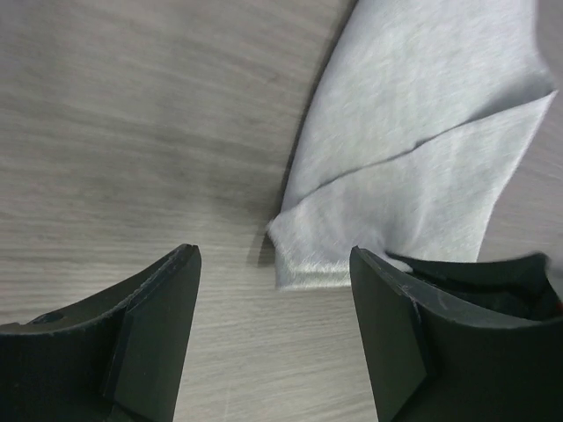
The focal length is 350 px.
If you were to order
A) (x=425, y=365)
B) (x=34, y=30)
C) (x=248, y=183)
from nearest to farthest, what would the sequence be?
(x=425, y=365), (x=34, y=30), (x=248, y=183)

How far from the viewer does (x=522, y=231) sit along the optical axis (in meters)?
0.408

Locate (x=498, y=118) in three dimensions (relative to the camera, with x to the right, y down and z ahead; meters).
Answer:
(0.197, -0.086, 0.311)

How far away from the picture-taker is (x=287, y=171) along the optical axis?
0.711 feet

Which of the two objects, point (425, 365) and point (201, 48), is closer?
point (425, 365)

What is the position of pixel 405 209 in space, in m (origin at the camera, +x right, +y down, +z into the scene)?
(0.097, -0.003, 0.271)

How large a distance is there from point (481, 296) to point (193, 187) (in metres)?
0.163

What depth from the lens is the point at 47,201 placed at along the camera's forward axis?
15.3 cm

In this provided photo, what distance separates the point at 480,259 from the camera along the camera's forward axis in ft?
1.214

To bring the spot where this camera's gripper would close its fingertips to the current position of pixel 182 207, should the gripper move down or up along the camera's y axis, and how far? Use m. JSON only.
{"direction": "up", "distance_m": 0.021}

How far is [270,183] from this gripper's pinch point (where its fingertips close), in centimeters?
7.3

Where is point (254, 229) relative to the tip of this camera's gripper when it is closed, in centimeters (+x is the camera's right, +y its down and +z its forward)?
(-1.4, -0.8, 6.4)

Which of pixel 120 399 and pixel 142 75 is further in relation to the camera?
pixel 142 75

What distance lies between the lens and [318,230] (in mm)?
230

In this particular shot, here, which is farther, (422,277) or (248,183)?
(422,277)

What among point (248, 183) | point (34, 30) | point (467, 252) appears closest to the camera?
point (34, 30)

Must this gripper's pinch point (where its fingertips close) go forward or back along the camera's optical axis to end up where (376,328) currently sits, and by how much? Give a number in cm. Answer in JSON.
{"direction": "back", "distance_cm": 4.0}

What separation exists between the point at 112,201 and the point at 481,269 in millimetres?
202

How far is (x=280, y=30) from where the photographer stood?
0.637ft

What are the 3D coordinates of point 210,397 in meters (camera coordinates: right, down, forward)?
(-0.047, 0.121, 0.224)

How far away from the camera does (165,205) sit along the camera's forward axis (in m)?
0.182

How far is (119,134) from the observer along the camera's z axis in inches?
6.41

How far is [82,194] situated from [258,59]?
11.5 centimetres

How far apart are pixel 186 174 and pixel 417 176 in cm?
18.1

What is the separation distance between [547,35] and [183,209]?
397 millimetres

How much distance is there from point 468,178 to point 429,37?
0.411 ft

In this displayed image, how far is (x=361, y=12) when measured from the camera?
220mm
